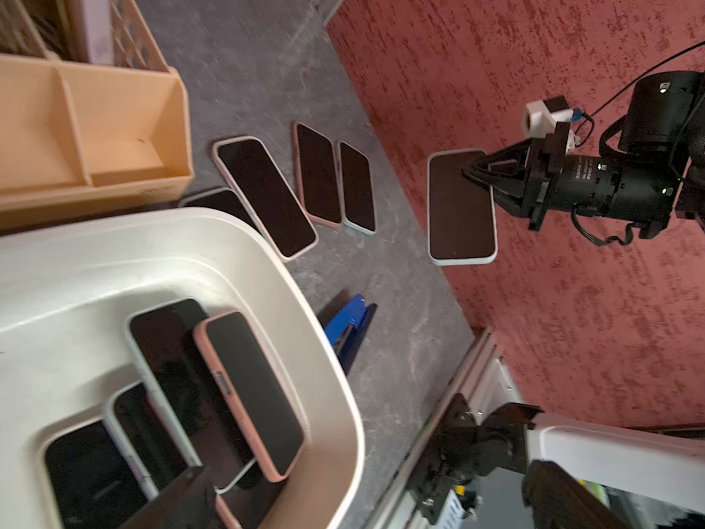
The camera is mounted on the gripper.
sideways offset of the pale-cased phone located at (462, 207) from fingertips:
105 millimeters right
the pale-cased phone located at (462, 207) forward separation from the fingertips along the gripper's pointing direction:
325 millimeters
